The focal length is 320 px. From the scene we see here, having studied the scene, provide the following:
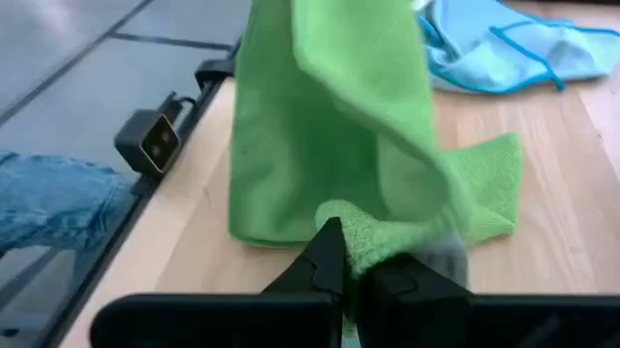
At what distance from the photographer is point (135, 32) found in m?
2.075

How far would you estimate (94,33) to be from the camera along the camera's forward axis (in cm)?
209.2

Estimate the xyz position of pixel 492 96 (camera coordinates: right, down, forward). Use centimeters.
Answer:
(20.9, -9.2, 36.0)

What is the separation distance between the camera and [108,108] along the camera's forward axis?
160.9 cm

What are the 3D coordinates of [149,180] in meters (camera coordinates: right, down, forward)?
(-0.154, 0.005, 0.297)

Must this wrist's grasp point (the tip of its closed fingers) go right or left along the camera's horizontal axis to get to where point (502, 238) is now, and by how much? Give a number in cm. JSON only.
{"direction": "right", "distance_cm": 14.5}

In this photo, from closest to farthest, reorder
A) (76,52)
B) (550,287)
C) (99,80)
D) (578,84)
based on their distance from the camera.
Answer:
(550,287), (578,84), (99,80), (76,52)

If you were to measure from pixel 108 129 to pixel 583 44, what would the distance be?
1.747 m

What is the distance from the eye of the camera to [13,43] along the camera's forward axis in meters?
2.038

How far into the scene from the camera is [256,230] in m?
0.229

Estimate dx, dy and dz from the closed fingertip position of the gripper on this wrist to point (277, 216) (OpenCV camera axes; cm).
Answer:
(-3.5, 1.0, 11.2)

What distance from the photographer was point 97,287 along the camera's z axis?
0.239 meters

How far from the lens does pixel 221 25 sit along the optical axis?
2.090m

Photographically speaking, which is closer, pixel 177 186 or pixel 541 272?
pixel 541 272

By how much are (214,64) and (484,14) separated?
0.378 m

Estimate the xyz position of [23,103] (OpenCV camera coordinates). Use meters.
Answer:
(-1.541, -0.383, 1.657)

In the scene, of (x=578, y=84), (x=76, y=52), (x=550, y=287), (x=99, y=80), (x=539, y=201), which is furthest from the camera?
(x=76, y=52)

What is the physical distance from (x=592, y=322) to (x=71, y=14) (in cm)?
308.8

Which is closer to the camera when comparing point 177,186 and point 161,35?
point 177,186

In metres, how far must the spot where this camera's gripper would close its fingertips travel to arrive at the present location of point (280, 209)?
0.113

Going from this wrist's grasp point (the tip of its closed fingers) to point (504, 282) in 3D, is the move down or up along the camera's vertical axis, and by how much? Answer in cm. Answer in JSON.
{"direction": "down", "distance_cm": 6.2}

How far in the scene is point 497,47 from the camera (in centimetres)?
38.6

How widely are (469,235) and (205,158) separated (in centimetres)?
25.1

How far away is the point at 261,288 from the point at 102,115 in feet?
5.697

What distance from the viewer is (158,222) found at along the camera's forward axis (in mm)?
272

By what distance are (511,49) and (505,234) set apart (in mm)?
256

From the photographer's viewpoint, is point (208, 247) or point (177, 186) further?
point (177, 186)
